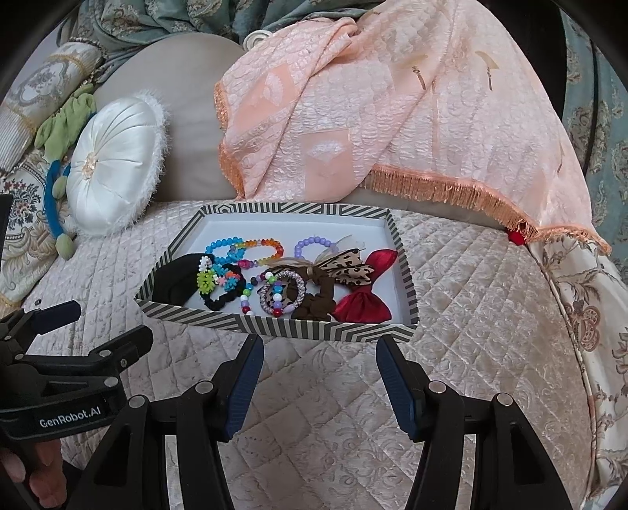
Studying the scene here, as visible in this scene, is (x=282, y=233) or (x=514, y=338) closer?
(x=514, y=338)

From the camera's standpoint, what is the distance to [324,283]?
27.0cm

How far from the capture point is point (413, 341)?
244mm

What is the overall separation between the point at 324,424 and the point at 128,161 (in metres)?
0.582

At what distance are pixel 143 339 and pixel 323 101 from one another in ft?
1.496

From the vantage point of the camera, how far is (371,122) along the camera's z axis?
34.6cm

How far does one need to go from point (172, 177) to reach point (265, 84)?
341 millimetres

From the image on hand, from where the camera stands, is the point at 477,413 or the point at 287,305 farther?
the point at 287,305

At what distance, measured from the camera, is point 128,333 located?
110 millimetres

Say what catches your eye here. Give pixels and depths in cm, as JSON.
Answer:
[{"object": "red bow", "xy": [365, 302], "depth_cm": 25.9}, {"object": "quilted cover", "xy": [471, 298], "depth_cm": 28.4}, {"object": "striped tray", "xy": [275, 329], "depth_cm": 23.8}, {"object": "leopard-print bow", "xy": [347, 268], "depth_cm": 26.9}, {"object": "peach throw", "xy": [393, 117], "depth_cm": 33.2}]

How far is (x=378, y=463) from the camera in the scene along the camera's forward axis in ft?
0.498

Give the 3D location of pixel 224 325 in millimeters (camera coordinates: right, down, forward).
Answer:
(-99, 50, 244)

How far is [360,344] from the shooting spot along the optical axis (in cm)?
24.4

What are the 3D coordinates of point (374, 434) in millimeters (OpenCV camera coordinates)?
(50, 134, 173)

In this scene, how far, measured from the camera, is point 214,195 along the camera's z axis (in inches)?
21.24

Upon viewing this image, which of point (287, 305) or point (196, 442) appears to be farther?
point (287, 305)

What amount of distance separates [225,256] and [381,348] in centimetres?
29.8

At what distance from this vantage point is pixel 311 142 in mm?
400
